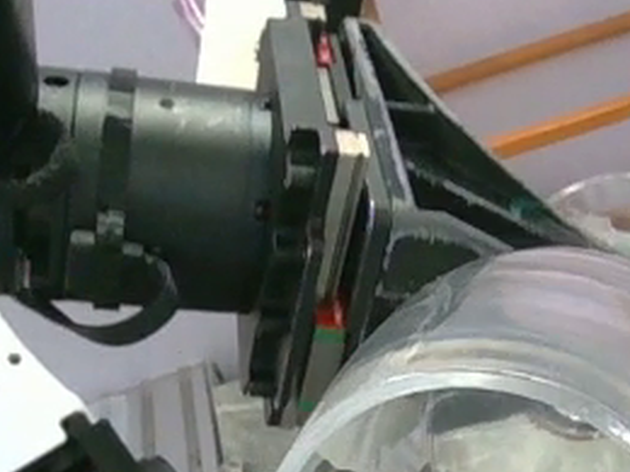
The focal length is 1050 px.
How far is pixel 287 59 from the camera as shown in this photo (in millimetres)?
254

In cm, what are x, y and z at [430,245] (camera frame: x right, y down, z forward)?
(2.4, 0.2, 21.9)

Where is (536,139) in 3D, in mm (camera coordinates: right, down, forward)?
(117, -50, 562)

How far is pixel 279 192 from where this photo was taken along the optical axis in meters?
0.23

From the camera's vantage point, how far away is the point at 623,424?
0.448 feet

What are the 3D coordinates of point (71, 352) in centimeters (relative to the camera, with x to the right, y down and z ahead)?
(-17.2, 8.3, 74.5)

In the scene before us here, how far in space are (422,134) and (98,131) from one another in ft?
0.28

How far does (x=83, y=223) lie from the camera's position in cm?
23.9

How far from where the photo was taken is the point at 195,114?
24.7cm

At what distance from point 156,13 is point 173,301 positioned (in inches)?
17.38

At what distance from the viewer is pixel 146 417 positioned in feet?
2.36

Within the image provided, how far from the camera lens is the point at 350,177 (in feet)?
0.72

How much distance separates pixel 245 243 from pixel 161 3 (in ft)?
1.45

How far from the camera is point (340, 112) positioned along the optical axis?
0.818ft

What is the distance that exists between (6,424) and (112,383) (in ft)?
1.11

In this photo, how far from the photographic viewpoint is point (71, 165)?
0.24 m
